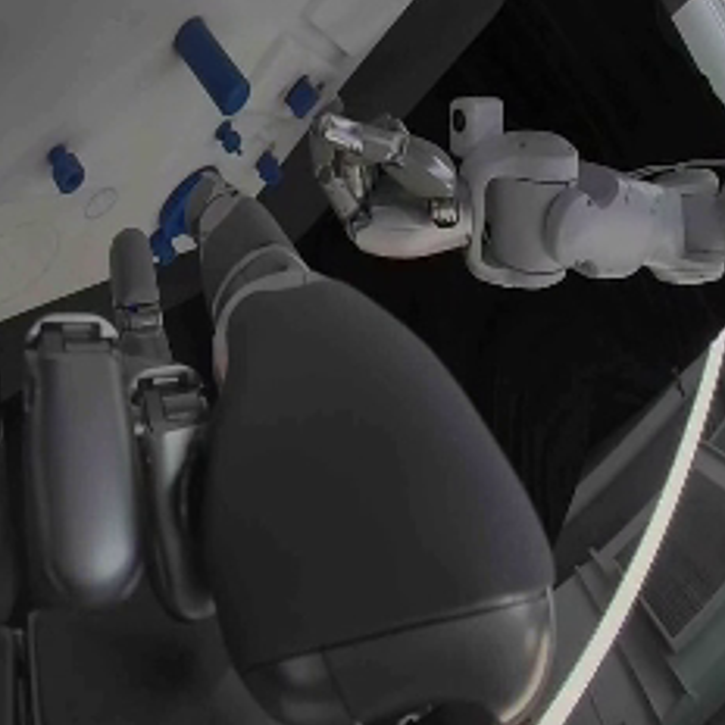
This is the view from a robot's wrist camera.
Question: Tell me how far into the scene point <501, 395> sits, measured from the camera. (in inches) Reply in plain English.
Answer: From the lens, point <501, 395> is about 51.6 in away.

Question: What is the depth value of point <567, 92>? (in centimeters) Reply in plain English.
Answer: Point <567, 92> is at a depth of 130.3 cm.

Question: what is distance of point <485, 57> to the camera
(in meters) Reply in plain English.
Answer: In camera coordinates, point <485, 57> has a depth of 1.294 m.

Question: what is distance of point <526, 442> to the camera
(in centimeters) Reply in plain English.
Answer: The estimated depth of point <526, 442> from the camera is 135.5 cm.

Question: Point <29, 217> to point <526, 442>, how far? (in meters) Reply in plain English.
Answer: As the crow flies, point <29, 217> to point <526, 442> is 1.413 m.

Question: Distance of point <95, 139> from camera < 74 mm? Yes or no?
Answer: No.

